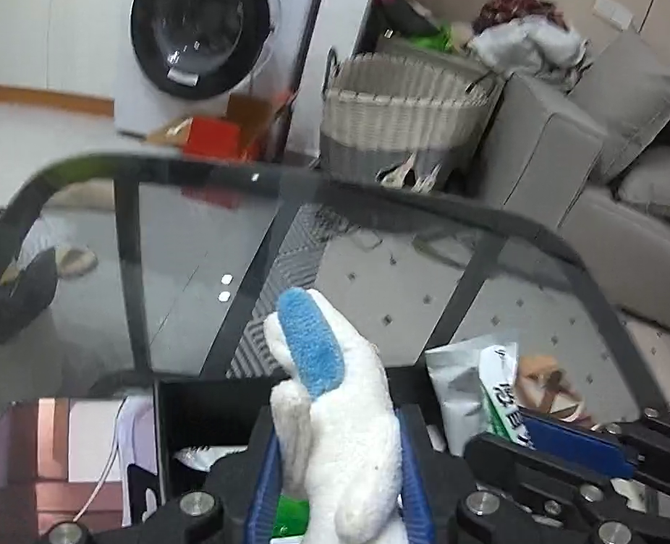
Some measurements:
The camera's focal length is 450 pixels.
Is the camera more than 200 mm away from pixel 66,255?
yes
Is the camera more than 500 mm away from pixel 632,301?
yes
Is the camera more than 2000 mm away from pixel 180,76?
no
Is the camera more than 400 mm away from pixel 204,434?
no
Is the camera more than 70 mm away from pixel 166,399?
yes
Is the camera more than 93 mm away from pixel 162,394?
yes
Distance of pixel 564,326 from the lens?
around 456 mm
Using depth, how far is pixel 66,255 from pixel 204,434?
around 285 mm
